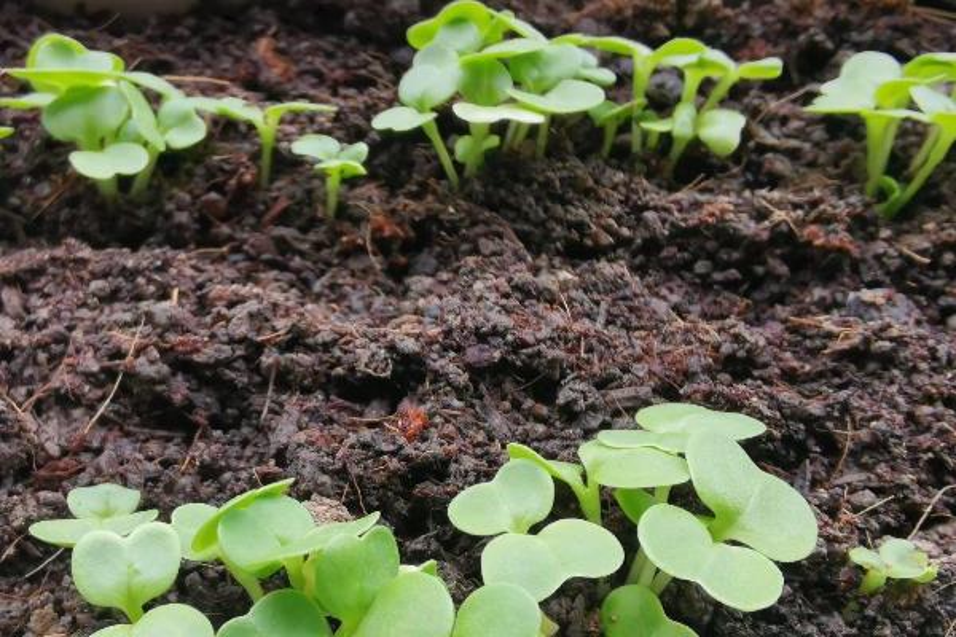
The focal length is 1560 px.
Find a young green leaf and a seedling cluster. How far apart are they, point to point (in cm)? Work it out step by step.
Young green leaf: pixel (708, 559), depth ~ 21.4 cm
Seedling cluster: pixel (662, 527), depth ~ 21.7 cm
Gap in the image plane ~ 0.7 cm
Depth gap = 21.7 - 21.4 = 0.3 cm
Total distance = sqrt(gap in the image plane**2 + depth gap**2) = sqrt(0.7**2 + 0.3**2) = 0.8 cm
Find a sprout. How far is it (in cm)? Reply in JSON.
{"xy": [258, 121], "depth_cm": 30.5}
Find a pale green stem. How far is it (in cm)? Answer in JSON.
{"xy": [920, 175], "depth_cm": 30.7}
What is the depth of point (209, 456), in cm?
24.9
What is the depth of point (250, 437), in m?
0.26
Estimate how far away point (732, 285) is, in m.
0.30
